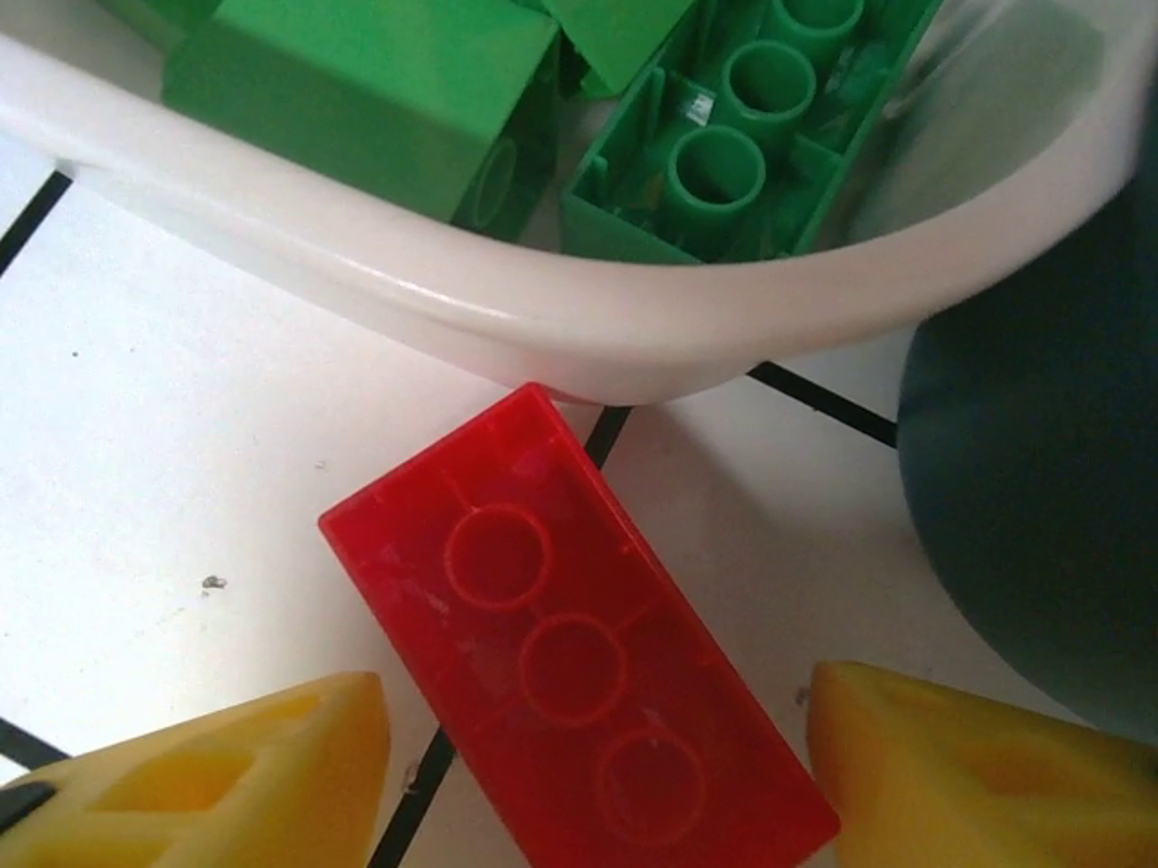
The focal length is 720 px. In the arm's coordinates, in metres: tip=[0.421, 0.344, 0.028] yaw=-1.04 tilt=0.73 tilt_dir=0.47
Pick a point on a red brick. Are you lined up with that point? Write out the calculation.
Red brick: pixel (576, 675)
Where the gripper would land if it went straight down: (594, 705)
Offset right in the picture ≈ -0.003 m
Offset up in the picture ≈ 0.004 m
Picture right, in the arm's axes = (cos(yaw), sin(yaw)) = (cos(-1.04), sin(-1.04)) = (0.506, -0.862)
Picture up, in the arm's axes = (-sin(yaw), cos(yaw)) = (0.862, 0.506)
Move = offset right × picture right + offset up × picture up = -0.003 × (0.506, -0.862) + 0.004 × (0.862, 0.506) = (0.002, 0.005) m
Goal = tip + move = (0.421, 0.344) + (0.002, 0.005) = (0.423, 0.349) m
Length of the move = √(0.002² + 0.005²) = 0.005 m
Lined up (within 0.02 m)? 0.005 < 0.02, so yes
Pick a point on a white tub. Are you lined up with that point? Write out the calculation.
White tub: pixel (364, 254)
Where the gripper would land if it went straight down: (594, 705)
Offset right in the picture ≈ -0.018 m
Offset up in the picture ≈ 0.034 m
Picture right, in the arm's axes = (cos(yaw), sin(yaw)) = (cos(-1.04), sin(-1.04)) = (0.506, -0.862)
Picture up, in the arm's axes = (-sin(yaw), cos(yaw)) = (0.862, 0.506)
Move = offset right × picture right + offset up × picture up = -0.018 × (0.506, -0.862) + 0.034 × (0.862, 0.506) = (0.020, 0.033) m
Goal = tip + move = (0.421, 0.344) + (0.020, 0.033) = (0.441, 0.377) m
Length of the move = √(0.020² + 0.033²) = 0.039 m
Lined up (within 0.02 m)? 0.039 ≥ 0.02, so no
